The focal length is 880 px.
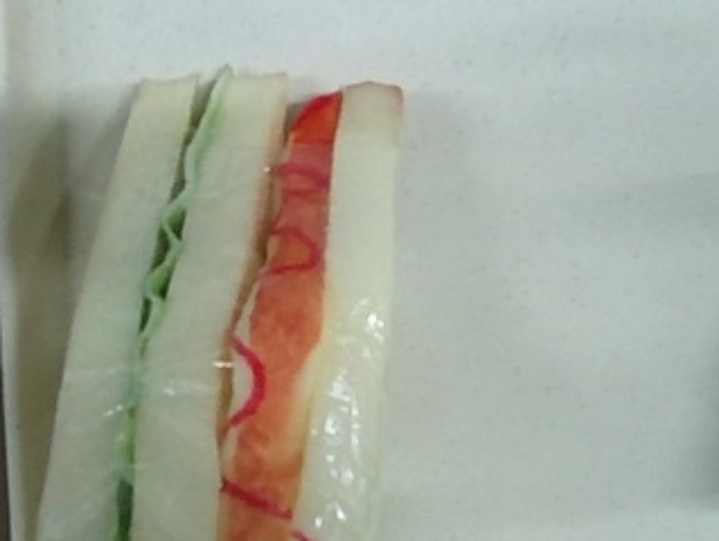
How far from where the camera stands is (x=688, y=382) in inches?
8.05

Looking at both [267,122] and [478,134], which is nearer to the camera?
[267,122]

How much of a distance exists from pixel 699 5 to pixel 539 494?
4.48 inches

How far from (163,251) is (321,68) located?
6.1cm

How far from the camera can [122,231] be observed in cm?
14.1

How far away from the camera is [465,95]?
0.603ft

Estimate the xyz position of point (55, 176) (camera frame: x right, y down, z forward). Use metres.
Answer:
(-0.063, -0.019, 0.177)

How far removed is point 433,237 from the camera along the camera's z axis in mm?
189

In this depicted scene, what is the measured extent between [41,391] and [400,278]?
0.08m

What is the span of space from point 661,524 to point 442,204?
0.312 feet

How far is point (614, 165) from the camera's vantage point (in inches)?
7.52

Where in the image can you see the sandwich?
[235, 429]

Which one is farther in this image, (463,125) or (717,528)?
(717,528)

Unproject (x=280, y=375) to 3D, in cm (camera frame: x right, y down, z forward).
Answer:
(-1.1, 1.4, 11.8)

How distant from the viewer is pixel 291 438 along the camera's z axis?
0.12 m

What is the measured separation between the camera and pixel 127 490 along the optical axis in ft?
0.38

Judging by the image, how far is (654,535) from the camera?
212mm

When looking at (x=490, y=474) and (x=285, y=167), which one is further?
(x=490, y=474)
